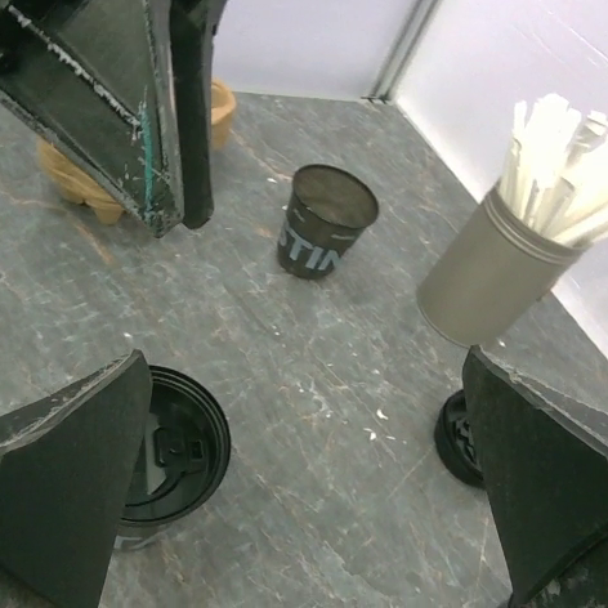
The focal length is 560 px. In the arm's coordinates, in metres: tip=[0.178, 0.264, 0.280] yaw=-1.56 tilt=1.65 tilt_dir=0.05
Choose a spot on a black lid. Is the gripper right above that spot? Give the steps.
Black lid: pixel (183, 460)
Where the gripper would land: below the picture
Error right in the picture ≈ -0.006 m
Error up in the picture ≈ 0.059 m
Picture right, in the arm's axes = (cos(yaw), sin(yaw)) = (cos(-1.56), sin(-1.56)) = (0.011, -1.000)
Picture up, in the arm's axes = (-sin(yaw), cos(yaw)) = (1.000, 0.011)
Move = error right × picture right + error up × picture up = -0.006 × (0.011, -1.000) + 0.059 × (1.000, 0.011) = (0.059, 0.007) m
Target = tip + move = (0.178, 0.264) + (0.059, 0.007) = (0.237, 0.271) m
Length of the move = √(0.059² + 0.007²) = 0.059 m
Lined up (within 0.02 m)? 0.059 ≥ 0.02, so no
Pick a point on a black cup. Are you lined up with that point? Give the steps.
Black cup: pixel (323, 244)
Where the gripper would land: below the picture
Error right in the picture ≈ 0.088 m
Error up in the picture ≈ 0.307 m
Picture right, in the arm's axes = (cos(yaw), sin(yaw)) = (cos(-1.56), sin(-1.56)) = (0.011, -1.000)
Picture up, in the arm's axes = (-sin(yaw), cos(yaw)) = (1.000, 0.011)
Move = error right × picture right + error up × picture up = 0.088 × (0.011, -1.000) + 0.307 × (1.000, 0.011) = (0.308, -0.085) m
Target = tip + move = (0.178, 0.264) + (0.308, -0.085) = (0.486, 0.179) m
Length of the move = √(0.308² + (-0.085)²) = 0.320 m
Lined up (within 0.02 m)? 0.320 ≥ 0.02, so no
